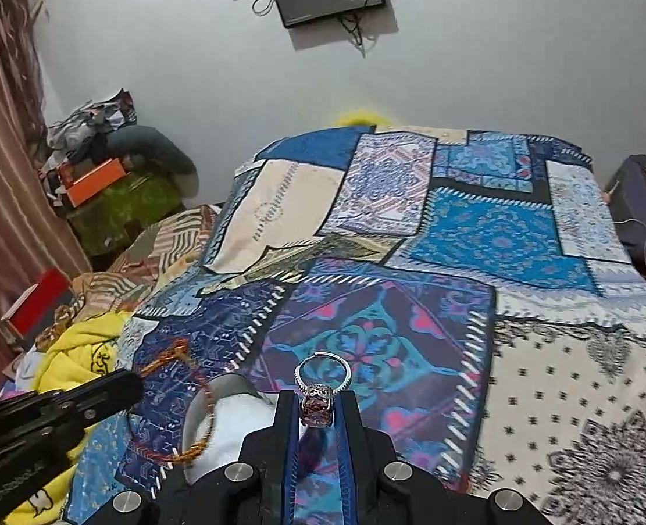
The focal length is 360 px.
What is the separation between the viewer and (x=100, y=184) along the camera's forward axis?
132.1 centimetres

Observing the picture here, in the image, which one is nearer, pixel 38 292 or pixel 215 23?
pixel 38 292

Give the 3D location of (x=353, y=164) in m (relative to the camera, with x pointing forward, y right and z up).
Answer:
(0.704, 0.061, 0.199)

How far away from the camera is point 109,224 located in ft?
4.670

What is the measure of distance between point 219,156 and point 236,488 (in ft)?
5.679

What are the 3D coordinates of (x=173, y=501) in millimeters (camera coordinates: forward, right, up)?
(60, -33, -51)

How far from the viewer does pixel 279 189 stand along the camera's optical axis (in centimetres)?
66.9

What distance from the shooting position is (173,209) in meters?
1.740

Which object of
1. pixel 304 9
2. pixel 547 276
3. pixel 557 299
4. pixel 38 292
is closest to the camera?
pixel 557 299

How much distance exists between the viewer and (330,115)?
1.391 meters

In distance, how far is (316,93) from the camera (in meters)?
1.348

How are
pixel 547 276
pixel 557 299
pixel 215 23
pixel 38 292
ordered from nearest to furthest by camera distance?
pixel 557 299 → pixel 547 276 → pixel 38 292 → pixel 215 23

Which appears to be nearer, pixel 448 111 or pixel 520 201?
pixel 520 201

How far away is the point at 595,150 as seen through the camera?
1.101 metres

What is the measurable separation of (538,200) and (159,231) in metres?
1.088

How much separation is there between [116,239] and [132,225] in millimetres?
365

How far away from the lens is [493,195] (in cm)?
56.5

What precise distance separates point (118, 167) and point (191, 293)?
1240mm

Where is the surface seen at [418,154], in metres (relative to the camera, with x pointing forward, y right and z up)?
(0.666, 0.186, 0.215)

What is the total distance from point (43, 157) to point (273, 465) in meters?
2.273

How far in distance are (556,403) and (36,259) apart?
1977 mm

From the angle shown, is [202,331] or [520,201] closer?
[202,331]

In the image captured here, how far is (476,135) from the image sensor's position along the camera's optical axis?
685mm
